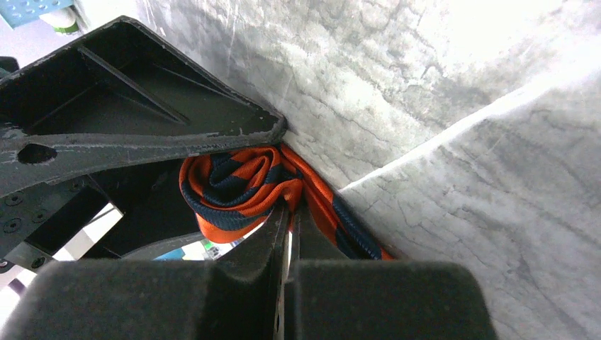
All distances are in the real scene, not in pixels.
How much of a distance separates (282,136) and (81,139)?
0.071 m

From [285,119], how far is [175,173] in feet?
0.332

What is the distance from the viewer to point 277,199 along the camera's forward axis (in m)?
0.132

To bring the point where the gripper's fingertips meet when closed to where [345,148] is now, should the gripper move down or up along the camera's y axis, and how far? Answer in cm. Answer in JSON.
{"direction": "up", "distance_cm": 2.5}

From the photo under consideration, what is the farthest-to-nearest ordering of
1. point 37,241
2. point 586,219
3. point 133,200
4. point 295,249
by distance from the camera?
1. point 133,200
2. point 37,241
3. point 295,249
4. point 586,219

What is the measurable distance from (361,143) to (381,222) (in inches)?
1.28

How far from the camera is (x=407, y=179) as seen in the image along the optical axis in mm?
87

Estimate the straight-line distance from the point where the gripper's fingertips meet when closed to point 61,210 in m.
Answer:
0.118

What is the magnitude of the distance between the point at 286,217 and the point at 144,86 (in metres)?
0.080

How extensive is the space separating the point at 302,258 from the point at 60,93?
0.362 feet

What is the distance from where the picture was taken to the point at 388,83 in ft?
0.242

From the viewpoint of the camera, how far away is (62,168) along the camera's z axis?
0.338ft

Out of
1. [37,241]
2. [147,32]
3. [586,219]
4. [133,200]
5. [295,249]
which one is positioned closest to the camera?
[586,219]

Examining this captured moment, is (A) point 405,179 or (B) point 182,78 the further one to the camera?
(B) point 182,78

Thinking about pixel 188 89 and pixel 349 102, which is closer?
pixel 349 102

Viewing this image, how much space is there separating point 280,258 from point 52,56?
0.353ft

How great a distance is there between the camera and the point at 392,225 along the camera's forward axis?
4.16 inches

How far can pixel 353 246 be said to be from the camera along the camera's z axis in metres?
0.122

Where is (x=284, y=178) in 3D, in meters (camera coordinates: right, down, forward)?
(-0.010, 0.004, 0.137)

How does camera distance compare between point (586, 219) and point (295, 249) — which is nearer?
point (586, 219)

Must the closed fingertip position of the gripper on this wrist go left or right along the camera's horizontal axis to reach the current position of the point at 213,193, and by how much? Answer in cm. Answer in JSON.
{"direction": "left", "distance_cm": 3.5}

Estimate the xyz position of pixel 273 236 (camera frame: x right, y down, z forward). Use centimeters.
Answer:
(-1.0, 2.1, 9.7)

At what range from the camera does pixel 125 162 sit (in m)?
0.109

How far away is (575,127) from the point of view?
4.9 cm

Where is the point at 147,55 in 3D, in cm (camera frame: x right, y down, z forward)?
(-6.9, -4.9, 13.3)

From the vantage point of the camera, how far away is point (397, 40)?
0.214 feet

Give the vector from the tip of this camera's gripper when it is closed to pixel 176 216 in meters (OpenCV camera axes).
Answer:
(-0.067, 0.008, 0.024)
